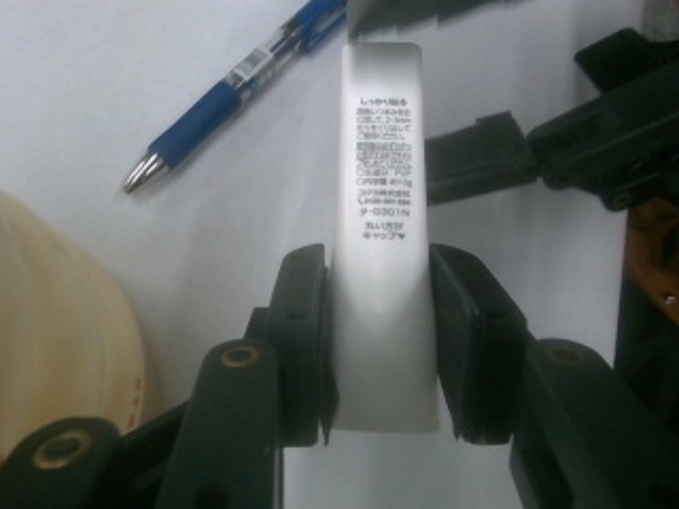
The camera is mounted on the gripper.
Looking at this photo, what's the depth of the white tube seen at x=382, y=213?
It's 9.9cm away.

What is the Euclidean distance between the blue pen seen at x=223, y=100 and the white tube seen at x=382, y=213?
Around 10.1cm.

What's the distance to the blue pen seen at x=223, y=100 from the camera position?
I'd say 17.1cm.

Which of point x=391, y=64 or point x=554, y=234 is the shorter distance from the camera?
Point x=391, y=64, I think.

